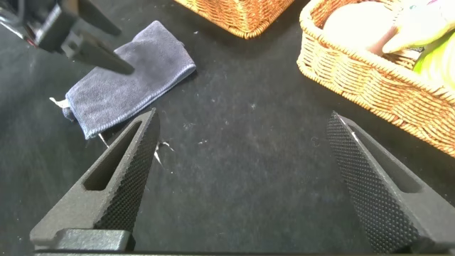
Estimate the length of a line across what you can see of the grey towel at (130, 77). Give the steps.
Real span ≈ 17.0 cm
Edges: (77, 118), (179, 42)
Span in the image = √((179 − 77)² + (118 − 42)²) = 127 px
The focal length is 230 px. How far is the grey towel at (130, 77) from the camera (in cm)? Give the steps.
Distance = focal length × real span ÷ span in the image = 230 × 17.0 ÷ 127 = 30.8 cm
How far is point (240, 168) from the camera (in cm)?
24.8
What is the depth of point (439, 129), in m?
0.196
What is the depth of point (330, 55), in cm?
22.4
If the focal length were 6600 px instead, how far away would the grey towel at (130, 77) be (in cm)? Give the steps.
Distance = focal length × real span ÷ span in the image = 6600 × 17.0 ÷ 127 = 883.5 cm
